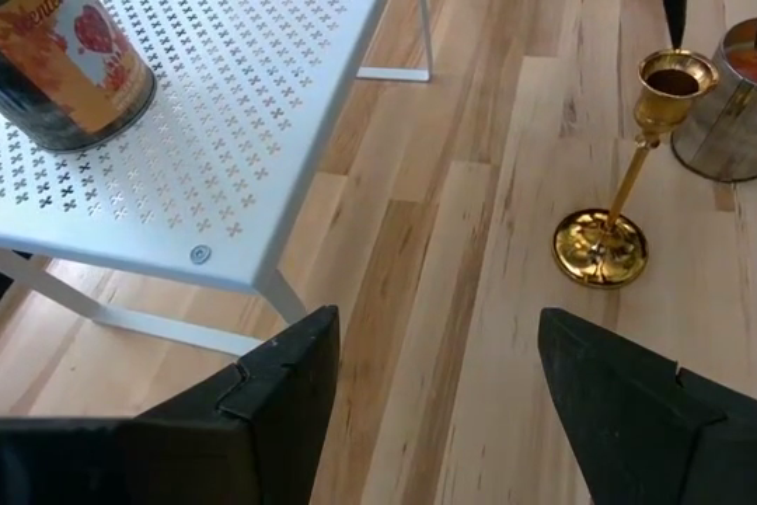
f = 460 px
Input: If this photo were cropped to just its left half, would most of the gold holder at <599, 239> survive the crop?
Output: no
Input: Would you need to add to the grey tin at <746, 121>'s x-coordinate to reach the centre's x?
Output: no
